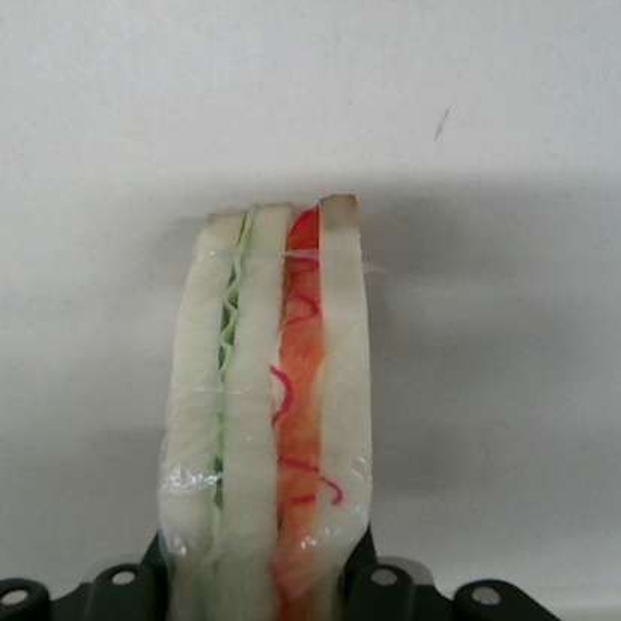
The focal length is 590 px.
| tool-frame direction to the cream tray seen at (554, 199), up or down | up |
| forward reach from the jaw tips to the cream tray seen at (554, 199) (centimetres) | 5 |
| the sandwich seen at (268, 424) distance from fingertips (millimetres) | 50 |
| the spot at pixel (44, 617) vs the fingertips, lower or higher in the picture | lower |
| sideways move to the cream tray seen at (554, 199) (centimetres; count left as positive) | -9 |
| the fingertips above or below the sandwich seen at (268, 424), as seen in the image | below |
